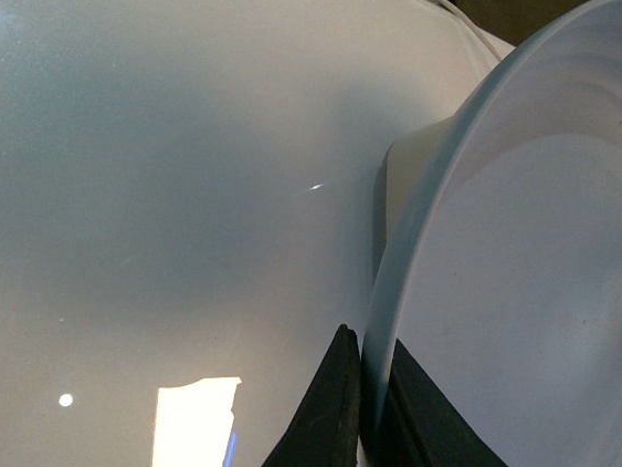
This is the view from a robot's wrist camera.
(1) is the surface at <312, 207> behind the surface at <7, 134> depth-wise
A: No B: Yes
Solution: B
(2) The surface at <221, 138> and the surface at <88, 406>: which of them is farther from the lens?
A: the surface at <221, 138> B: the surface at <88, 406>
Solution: A
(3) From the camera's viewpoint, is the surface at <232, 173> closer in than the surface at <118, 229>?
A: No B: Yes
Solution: A
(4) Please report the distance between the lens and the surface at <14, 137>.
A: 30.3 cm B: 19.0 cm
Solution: A
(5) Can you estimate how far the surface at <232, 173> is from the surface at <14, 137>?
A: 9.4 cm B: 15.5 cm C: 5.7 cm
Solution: B
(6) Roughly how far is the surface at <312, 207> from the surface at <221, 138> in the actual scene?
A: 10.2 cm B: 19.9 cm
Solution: A
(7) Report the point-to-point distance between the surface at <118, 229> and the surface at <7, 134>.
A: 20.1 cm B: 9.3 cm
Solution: B
